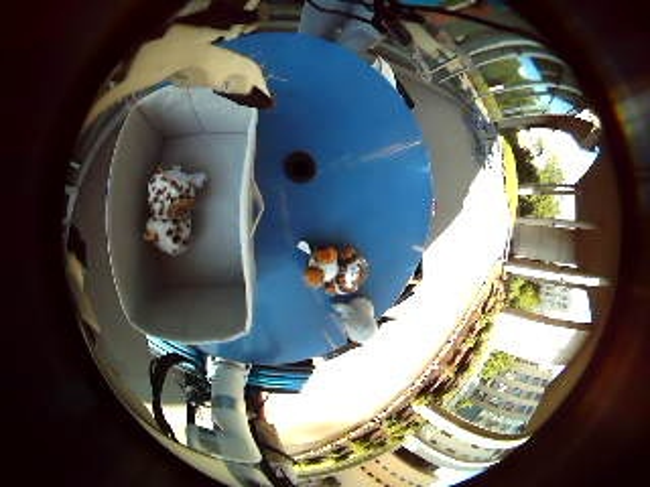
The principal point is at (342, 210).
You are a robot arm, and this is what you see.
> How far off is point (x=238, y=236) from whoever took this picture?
Estimated at 10.3 inches.
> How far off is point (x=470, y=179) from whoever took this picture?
Estimated at 103.2 inches.
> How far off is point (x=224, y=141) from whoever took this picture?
Estimated at 9.1 inches.
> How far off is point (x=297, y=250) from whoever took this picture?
Estimated at 13.2 inches.
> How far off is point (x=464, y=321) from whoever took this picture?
Estimated at 123.1 inches.
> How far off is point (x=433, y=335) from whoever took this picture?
Estimated at 89.5 inches.
